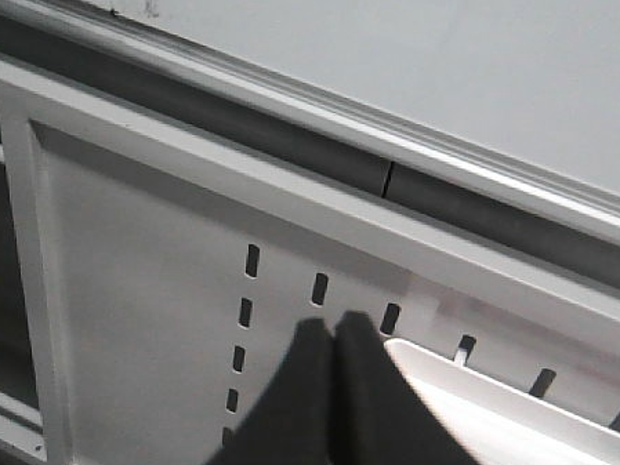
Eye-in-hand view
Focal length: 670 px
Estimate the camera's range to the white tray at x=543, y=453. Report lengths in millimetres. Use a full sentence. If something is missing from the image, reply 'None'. The depth at the white tray at x=543, y=453 is 340 mm.
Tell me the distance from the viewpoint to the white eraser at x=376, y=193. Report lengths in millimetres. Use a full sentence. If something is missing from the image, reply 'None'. None
